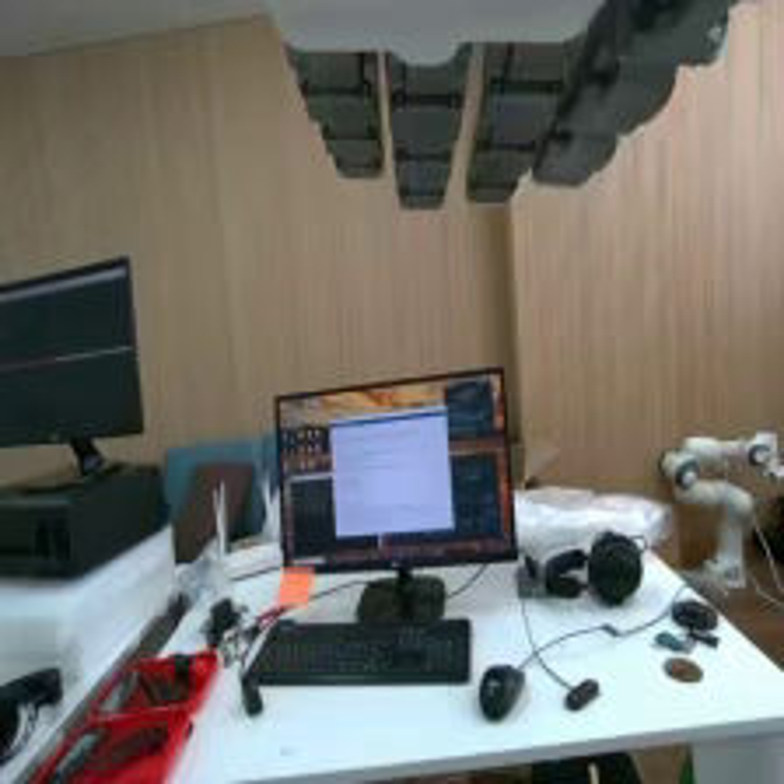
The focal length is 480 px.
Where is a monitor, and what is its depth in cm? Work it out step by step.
Pixel: (393, 470)
Edge pixels: (284, 503), (507, 486)
Span in the image = √((507 − 284)² + (503 − 486)²) = 224 px
Physical span ≈ 49.9 cm
Depth = focal length × physical span ÷ span in the image = 480 × 49.9 ÷ 224 = 106.9 cm
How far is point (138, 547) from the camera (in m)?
1.167
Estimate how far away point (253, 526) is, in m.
2.270
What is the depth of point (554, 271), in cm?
244.5
